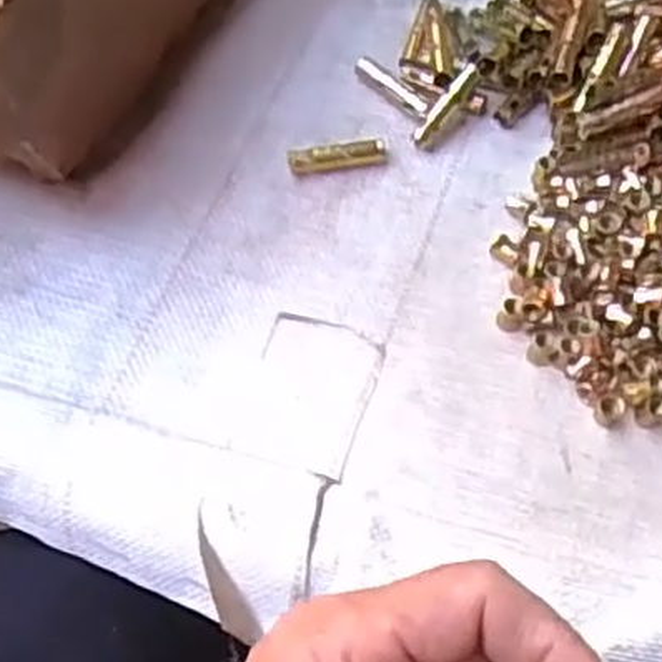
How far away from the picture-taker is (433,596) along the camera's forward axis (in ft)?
0.712

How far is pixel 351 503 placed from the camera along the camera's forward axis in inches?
12.73

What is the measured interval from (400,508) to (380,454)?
21 mm

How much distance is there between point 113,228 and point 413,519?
168 mm

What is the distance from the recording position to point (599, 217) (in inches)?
14.78

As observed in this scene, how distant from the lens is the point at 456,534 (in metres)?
0.319

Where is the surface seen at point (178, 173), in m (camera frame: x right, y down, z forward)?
(-0.062, -0.064, 0.403)

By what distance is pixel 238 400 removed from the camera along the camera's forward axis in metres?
0.350

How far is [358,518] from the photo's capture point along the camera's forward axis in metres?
0.319

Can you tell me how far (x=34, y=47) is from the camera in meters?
0.338

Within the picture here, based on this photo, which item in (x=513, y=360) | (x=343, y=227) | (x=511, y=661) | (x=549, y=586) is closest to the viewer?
(x=511, y=661)

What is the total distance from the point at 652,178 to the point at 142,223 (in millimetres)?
204

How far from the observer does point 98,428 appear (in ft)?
1.132

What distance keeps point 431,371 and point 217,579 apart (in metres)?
0.105

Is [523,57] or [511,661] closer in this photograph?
[511,661]

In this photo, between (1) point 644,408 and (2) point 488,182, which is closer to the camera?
(1) point 644,408

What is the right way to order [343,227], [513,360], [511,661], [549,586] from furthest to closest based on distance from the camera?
[343,227], [513,360], [549,586], [511,661]

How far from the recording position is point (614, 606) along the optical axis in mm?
302

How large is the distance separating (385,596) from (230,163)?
23.0 centimetres

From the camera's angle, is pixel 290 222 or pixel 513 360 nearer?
pixel 513 360

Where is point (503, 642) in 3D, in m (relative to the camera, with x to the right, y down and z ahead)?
(0.039, 0.070, 0.214)

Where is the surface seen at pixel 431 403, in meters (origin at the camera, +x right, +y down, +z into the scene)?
(0.036, 0.026, 0.346)

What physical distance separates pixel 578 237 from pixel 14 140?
210 mm
